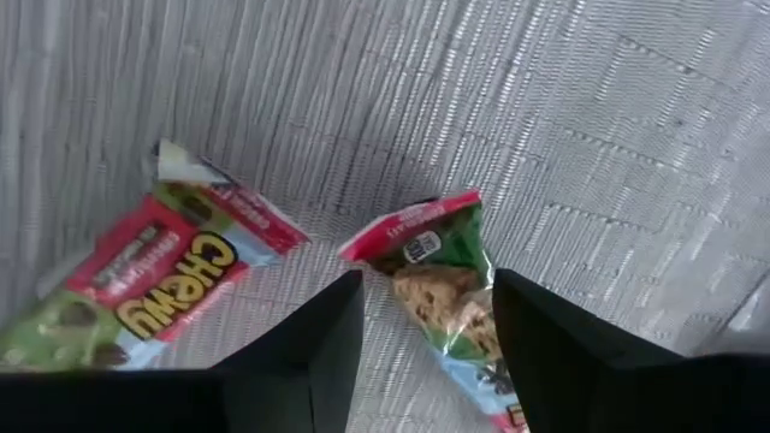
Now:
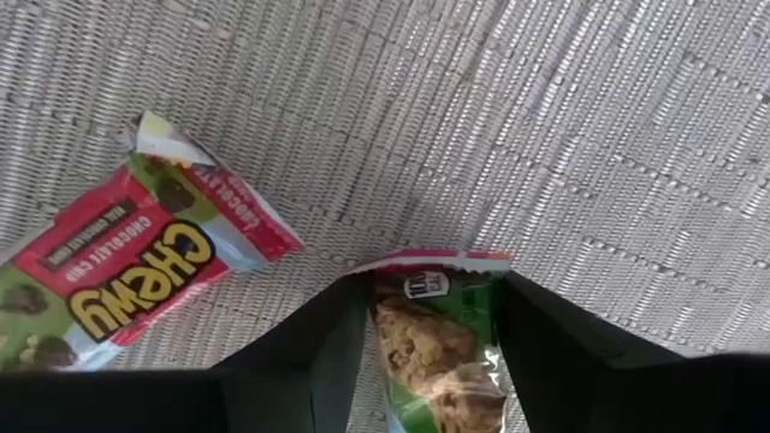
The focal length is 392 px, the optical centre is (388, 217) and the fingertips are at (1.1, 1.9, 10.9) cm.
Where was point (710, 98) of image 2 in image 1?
[642, 73]
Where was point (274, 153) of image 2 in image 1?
[273, 159]
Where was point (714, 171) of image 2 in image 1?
[647, 135]
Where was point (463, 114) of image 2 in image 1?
[435, 109]
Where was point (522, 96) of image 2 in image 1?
[485, 88]
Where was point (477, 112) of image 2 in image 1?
[447, 105]
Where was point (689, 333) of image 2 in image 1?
[633, 270]
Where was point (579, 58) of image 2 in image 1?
[531, 49]
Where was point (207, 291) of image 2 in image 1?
[232, 287]
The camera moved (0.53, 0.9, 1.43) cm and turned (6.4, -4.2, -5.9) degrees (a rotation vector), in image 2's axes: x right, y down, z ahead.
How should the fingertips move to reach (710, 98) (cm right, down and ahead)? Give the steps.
Match in image 1: (642, 73)
Lens distortion: small
Corrected for the turn = (642, 73) rotated by (-6.4, 4.2, 5.9) degrees = (688, 143)
Parallax in y = 143 − 98 = 45 px
Pixels from centre = 143 − 217 = -74 px
Depth = (focal length × move down − pixels from centre × move ahead) ÷ parallax = (392 × 0.9 − (-74) × 1.43) ÷ 45 = (352.8 − (-105.82)) ÷ 45 = 458.62 ÷ 45 = 10.2 cm
Right of the camera ≈ 8.5 cm
Down from the camera ≈ -3.2 cm
Offset = (right, down, depth) − fingertips = (8.5, -3.2, 10.2) − (1.1, 1.9, 10.9) = (7.4, -5.1, -0.7) cm
Between the fingers? no
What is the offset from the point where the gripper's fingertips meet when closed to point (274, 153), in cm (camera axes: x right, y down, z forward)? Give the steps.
Match in image 1: (273, 159)
Lens distortion: small
Corrected for the turn = (273, 159) rotated by (-6.4, 4.2, 5.9) degrees = (309, 194)
Parallax in y = 194 − 153 = 41 px
Pixels from centre = 194 − 217 = -23 px
Depth = (focal length × move down − pixels from centre × move ahead) ÷ parallax = (392 × 0.9 − (-23) × 1.43) ÷ 41 = (352.8 − (-32.89)) ÷ 41 = 385.69 ÷ 41 = 9.4 cm
Right of the camera = (x − centre x) × depth ÷ focal length = (274 − 388) × 9.4 ÷ 392 = -2.7 cm
Down from the camera = (y − centre y) × depth ÷ focal length = (153 − 217) × 9.4 ÷ 392 = -1.5 cm
Offset = (right, down, depth) − fingertips = (-2.7, -1.5, 9.4) − (1.1, 1.9, 10.9) = (-3.8, -3.4, -1.5) cm
Between the fingers? no
